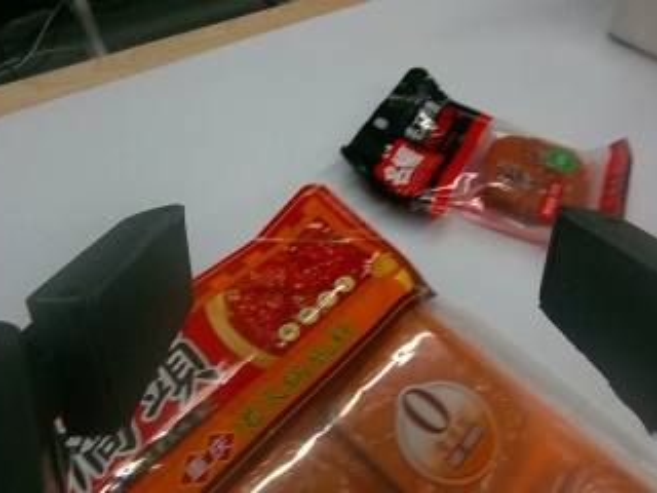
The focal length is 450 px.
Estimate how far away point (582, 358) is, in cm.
19.7
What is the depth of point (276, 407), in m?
0.164
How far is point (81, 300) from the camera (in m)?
0.063
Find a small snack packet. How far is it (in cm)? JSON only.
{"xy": [444, 159], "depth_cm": 26.0}
